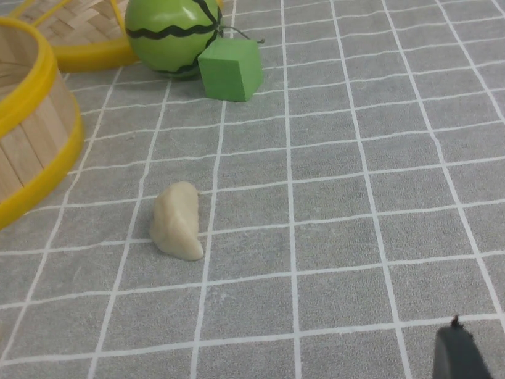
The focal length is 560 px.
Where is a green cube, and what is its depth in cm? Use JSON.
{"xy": [228, 60], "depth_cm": 40.8}
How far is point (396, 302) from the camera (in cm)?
26.8
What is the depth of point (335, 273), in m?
0.288
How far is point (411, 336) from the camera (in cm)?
25.3
